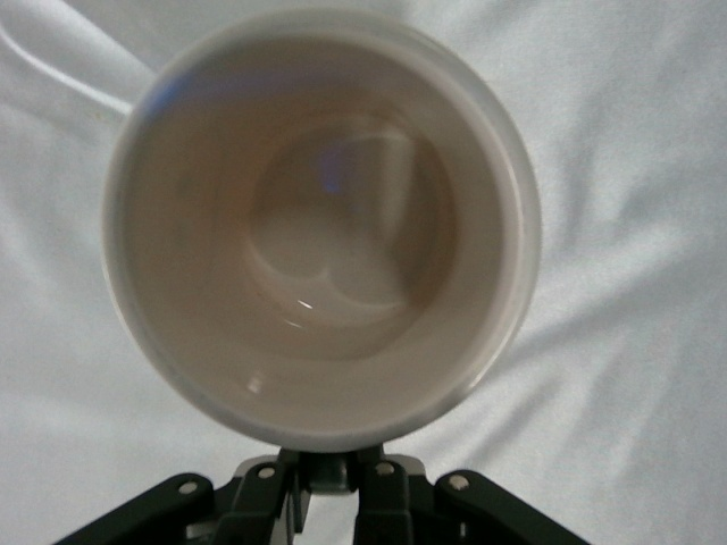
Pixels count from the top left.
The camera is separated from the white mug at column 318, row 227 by seventeen centimetres.
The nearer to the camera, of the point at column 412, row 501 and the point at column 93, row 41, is the point at column 412, row 501.
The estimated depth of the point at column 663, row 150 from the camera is eighteen centimetres.
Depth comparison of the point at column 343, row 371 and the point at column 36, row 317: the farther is the point at column 36, row 317.
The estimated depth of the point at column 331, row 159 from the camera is sixteen centimetres.
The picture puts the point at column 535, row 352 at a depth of twenty centimetres.
